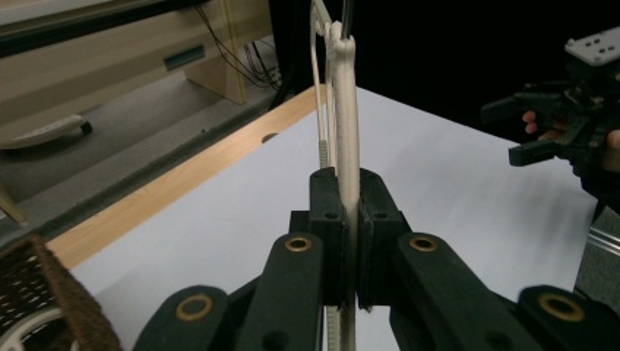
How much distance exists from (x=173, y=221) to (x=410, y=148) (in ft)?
1.356

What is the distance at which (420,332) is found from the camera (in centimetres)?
6.6

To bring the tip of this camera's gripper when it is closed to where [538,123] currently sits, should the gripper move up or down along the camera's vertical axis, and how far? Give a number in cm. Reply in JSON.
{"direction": "up", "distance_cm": 7.0}

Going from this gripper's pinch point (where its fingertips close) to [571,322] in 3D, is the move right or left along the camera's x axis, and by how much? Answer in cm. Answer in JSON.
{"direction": "right", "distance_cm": 3.3}

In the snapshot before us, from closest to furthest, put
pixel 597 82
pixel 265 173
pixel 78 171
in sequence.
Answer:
pixel 597 82
pixel 265 173
pixel 78 171

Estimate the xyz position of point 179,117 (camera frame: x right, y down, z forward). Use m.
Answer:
(-0.741, -0.325, 1.784)

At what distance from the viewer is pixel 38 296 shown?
0.328 meters

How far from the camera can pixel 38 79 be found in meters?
1.124

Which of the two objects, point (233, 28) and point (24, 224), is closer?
point (24, 224)

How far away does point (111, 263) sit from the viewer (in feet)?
1.361

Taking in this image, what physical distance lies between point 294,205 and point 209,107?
1545mm

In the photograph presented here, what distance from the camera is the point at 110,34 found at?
48.09 inches

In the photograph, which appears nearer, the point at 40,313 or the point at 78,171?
the point at 40,313

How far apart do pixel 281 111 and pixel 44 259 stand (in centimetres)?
50.9

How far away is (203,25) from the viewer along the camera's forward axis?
4.879 ft

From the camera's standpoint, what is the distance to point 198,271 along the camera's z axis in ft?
1.327

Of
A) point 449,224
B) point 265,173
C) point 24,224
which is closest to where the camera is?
point 449,224

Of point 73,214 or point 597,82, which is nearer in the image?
point 597,82

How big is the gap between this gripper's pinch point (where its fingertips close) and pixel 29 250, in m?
0.344

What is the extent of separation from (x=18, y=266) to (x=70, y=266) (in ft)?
0.470

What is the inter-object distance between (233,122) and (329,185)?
1716 millimetres

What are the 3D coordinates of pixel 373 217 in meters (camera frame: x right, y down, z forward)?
(0.016, 0.010, 0.079)

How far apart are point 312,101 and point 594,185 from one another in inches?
20.61

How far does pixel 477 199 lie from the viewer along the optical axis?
47.8cm

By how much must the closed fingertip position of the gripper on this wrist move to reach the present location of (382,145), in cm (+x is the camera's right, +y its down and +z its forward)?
(12.1, -6.2, 46.7)

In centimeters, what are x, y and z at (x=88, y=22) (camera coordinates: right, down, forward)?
(-62.9, -43.3, 89.1)

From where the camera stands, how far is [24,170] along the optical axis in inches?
58.48
